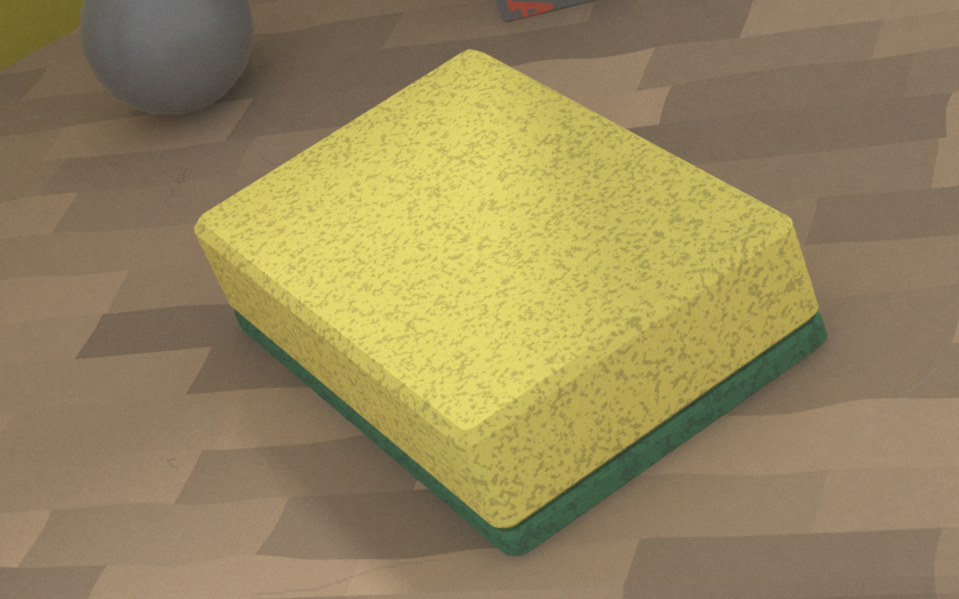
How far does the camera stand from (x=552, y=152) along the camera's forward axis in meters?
0.462

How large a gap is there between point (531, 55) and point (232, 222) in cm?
10.7

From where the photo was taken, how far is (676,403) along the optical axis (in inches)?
16.55

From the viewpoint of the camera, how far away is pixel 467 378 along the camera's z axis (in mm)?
413

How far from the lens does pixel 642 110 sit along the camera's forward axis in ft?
1.710

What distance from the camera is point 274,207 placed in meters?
0.480

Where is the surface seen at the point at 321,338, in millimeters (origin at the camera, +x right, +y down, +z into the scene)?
(-30, 7, 443)

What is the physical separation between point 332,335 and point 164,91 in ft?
0.494

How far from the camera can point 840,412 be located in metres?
0.419

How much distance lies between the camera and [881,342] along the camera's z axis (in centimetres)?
43.1

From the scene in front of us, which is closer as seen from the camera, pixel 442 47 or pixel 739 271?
pixel 739 271

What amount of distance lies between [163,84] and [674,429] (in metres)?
0.197

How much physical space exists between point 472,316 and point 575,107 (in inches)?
2.58

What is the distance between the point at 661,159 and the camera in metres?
0.448

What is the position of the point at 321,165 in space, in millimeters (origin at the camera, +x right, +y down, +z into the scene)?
(-33, -28, 488)

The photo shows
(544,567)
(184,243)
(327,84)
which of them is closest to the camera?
(544,567)

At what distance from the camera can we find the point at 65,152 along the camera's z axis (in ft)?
1.953

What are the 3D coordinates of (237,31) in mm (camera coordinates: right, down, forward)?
(-59, -65, 572)

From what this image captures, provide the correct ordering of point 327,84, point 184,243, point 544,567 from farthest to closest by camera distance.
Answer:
point 327,84 > point 184,243 > point 544,567

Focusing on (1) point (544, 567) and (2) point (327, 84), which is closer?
(1) point (544, 567)

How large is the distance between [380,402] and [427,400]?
2.2cm

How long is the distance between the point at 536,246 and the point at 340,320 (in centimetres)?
3.9
